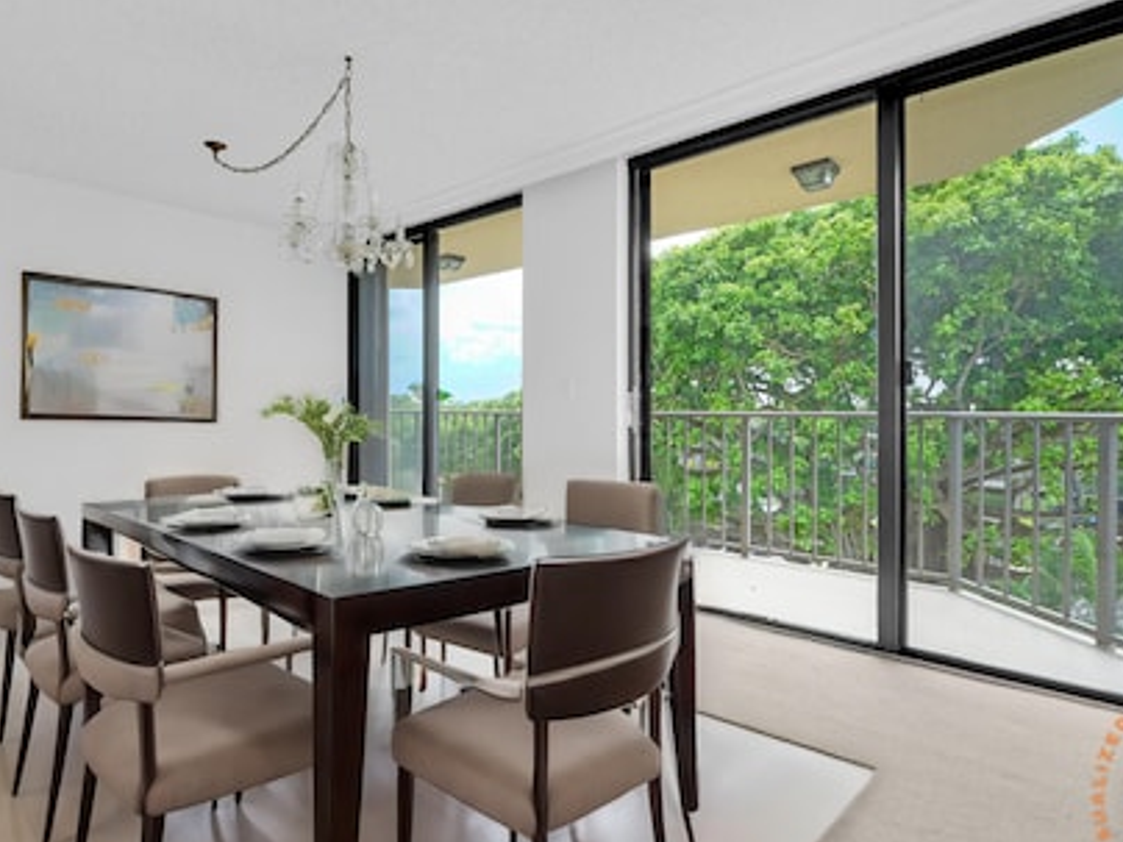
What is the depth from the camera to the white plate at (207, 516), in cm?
220.5
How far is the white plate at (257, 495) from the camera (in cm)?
290.9
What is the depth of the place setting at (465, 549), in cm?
178.7
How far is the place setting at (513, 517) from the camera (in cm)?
238.4
